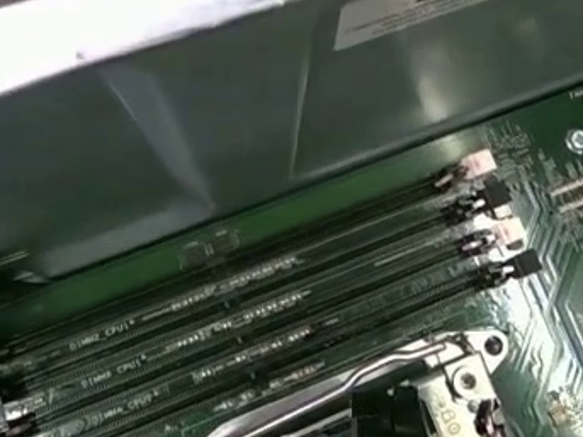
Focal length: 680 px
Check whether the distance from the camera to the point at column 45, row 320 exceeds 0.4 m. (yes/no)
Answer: No
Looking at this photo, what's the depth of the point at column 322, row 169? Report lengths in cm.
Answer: 19.0 cm
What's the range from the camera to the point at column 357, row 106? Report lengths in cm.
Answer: 13.7 cm
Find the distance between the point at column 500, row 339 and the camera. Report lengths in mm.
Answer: 196 mm
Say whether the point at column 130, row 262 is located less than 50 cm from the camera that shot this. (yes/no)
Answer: Yes
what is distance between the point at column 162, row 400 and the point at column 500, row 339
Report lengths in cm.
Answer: 9.7 cm
